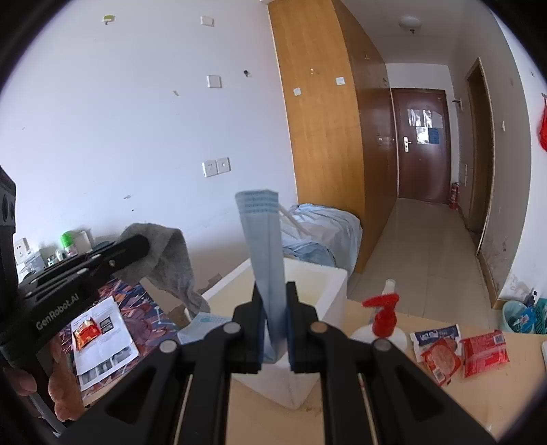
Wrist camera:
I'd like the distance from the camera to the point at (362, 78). Approximately 121 centimeters
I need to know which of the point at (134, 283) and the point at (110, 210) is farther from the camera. The point at (110, 210)
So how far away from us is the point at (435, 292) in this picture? Approximately 123 centimeters
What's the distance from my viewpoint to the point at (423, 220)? Approximately 234 centimeters
